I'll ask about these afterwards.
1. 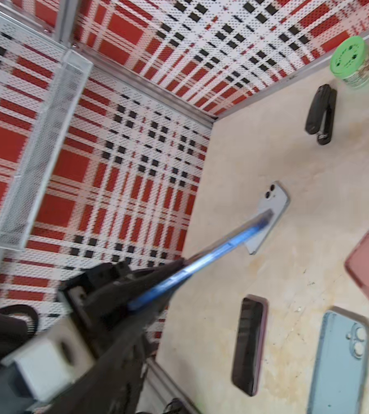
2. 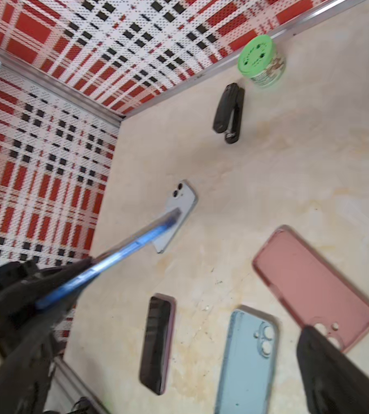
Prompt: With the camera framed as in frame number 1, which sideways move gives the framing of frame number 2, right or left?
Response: Right.

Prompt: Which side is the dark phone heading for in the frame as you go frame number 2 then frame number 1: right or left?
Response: Right.

